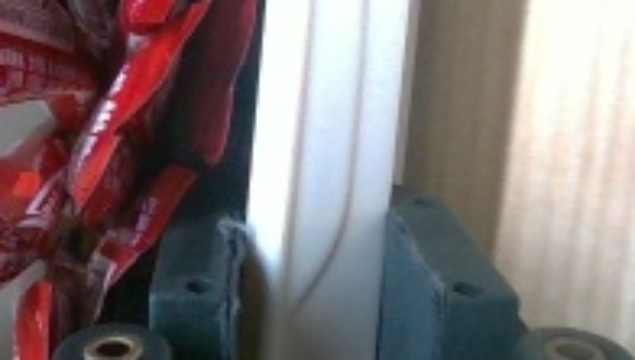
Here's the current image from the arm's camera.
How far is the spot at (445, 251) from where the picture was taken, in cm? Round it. 8
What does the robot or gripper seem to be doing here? It seems to be gripping or reaching for a white object next to some shiny packets.
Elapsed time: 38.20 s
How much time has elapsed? The elapsed time is 38.20 s.
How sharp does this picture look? Rather soft and blurry.
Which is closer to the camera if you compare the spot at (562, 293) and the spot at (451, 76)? spot at (562, 293)
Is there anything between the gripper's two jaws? Yes, a long white piece with a curved line on it is between the jaws.
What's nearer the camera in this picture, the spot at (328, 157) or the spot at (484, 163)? spot at (328, 157)
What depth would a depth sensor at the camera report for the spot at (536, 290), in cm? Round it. 13
